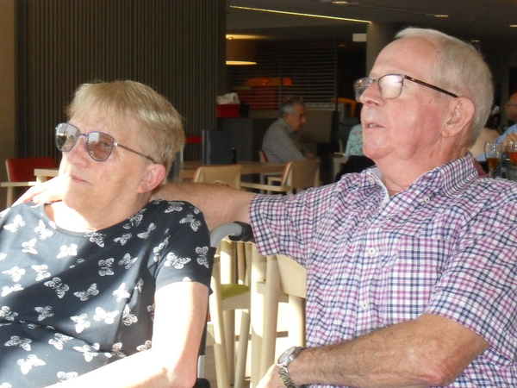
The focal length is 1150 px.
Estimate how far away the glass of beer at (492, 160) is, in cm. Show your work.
Edge pixels: (491, 142), (493, 177)
Real span: about 17.0 cm
Apparent span = sqrt((493 - 491)^2 + (177 - 142)^2) = 35 px
Depth = focal length * real span / apparent span = 1150 * 17.0 / 35 = 558.6 cm
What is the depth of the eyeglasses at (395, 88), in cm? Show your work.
Edge pixels: (355, 99), (456, 95)
Real span: about 16.6 cm
Apparent span = sqrt((456 - 355)^2 + (99 - 95)^2) = 101 px
Depth = focal length * real span / apparent span = 1150 * 16.6 / 101 = 189.0 cm
